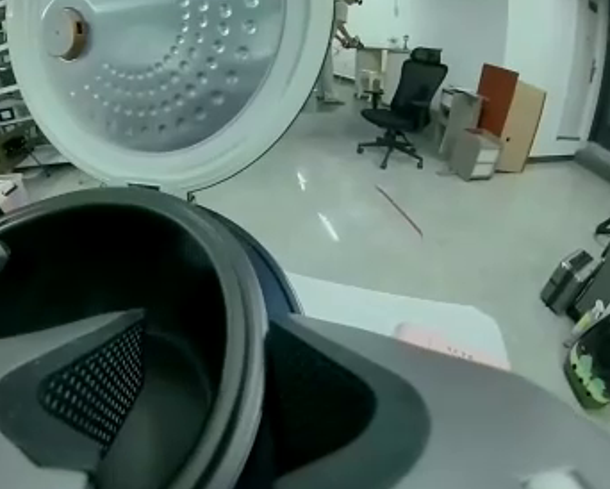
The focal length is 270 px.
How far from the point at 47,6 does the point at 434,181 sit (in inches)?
104.91

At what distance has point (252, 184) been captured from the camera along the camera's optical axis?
2.103 meters

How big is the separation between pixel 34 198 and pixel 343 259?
2.532m

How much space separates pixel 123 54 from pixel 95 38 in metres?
0.030

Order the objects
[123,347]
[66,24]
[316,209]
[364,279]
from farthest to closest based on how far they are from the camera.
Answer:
[316,209] → [364,279] → [66,24] → [123,347]

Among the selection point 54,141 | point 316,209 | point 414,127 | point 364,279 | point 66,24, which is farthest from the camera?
point 414,127

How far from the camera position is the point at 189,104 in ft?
0.511

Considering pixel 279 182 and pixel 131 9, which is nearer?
pixel 131 9

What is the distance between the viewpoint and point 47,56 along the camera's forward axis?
116 mm

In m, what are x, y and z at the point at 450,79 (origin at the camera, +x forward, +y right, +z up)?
(2.707, 1.751, 1.701)

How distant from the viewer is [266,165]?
2363mm

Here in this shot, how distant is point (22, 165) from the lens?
5.004 feet

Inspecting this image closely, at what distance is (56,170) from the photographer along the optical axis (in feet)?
6.350

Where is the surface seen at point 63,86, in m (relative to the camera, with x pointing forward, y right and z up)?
(0.135, -0.192, 0.126)

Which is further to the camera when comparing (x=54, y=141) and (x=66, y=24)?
(x=54, y=141)

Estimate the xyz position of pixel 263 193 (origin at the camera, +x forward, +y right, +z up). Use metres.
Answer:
(2.019, -0.307, 0.380)

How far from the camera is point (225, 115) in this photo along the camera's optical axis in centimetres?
16.1

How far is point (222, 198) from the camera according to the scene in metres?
1.910

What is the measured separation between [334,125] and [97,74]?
3.385 meters

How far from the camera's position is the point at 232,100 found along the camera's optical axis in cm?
15.5

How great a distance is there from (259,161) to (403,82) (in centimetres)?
165.8

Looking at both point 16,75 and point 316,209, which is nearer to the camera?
point 16,75

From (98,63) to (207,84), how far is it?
0.309ft
